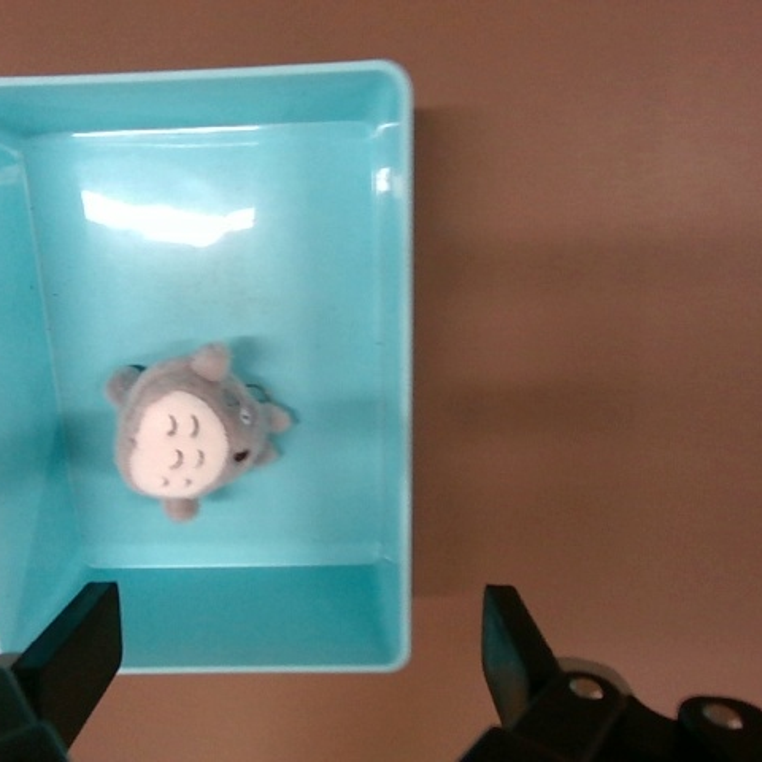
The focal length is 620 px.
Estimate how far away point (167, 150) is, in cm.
37.6
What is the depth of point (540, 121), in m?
0.371
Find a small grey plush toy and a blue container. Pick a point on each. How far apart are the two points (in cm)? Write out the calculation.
Small grey plush toy: at (192, 432), depth ≈ 34.9 cm
Blue container: at (107, 221), depth ≈ 38.7 cm
Offset in the image plane ≈ 14.5 cm
Depth offset = 38.7 − 34.9 = 3.8 cm
Straight-line distance = √(offset in the image plane² + depth offset²) = √(14.5² + 3.8²) = 15.0 cm
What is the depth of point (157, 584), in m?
0.433
